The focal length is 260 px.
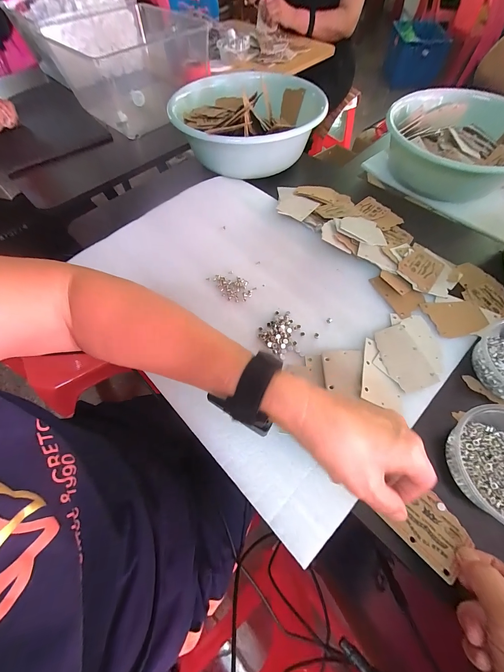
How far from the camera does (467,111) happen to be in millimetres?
573

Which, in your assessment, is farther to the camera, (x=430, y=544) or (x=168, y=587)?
(x=168, y=587)

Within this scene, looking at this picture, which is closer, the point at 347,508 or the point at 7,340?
the point at 7,340

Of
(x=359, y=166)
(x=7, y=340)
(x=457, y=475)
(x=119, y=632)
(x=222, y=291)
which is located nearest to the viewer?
(x=7, y=340)

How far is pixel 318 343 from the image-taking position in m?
0.34

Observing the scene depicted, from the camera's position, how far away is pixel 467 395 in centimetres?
32.2

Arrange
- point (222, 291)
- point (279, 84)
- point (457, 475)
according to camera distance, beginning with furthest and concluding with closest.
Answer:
1. point (279, 84)
2. point (222, 291)
3. point (457, 475)

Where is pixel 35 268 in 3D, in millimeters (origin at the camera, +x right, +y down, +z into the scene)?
(-176, -55, 210)

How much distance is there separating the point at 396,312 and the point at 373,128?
3.920 feet

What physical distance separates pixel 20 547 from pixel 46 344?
0.14 m

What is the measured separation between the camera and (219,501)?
0.37 metres

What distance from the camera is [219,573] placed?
34.0 centimetres

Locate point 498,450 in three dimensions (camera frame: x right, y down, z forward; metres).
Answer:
(0.265, 0.123, 0.279)

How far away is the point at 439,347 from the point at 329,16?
1477mm

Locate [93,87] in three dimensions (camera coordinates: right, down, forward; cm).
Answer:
(-42.7, -66.9, 69.7)

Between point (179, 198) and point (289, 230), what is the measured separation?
21.9 centimetres

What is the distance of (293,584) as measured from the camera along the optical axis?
2.191 ft

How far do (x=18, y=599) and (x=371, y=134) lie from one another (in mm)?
1551

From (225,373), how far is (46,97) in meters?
1.12

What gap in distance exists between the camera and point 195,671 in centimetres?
58.6

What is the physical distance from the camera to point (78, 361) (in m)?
0.64

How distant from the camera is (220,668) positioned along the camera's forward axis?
72.5 centimetres

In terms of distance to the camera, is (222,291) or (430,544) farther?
(222,291)
